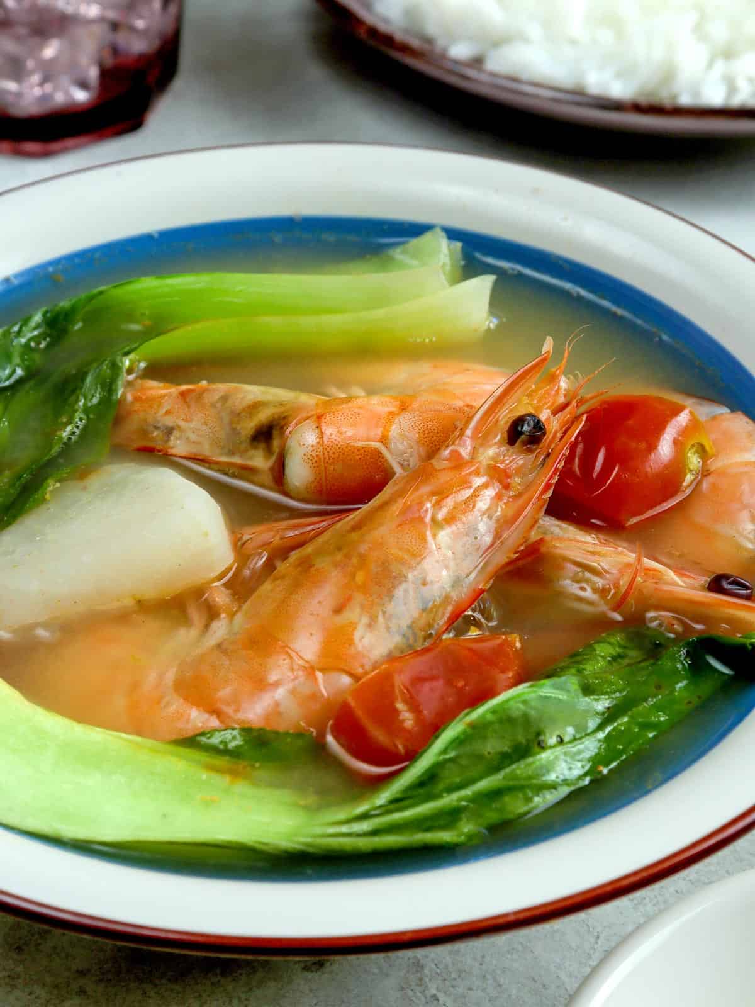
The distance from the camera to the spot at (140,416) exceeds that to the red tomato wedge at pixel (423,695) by 7.7 cm.
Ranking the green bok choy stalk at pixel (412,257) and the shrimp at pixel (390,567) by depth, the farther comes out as the green bok choy stalk.
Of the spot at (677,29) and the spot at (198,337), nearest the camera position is the spot at (198,337).
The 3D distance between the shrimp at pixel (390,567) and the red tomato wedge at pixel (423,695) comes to 3.0 cm.
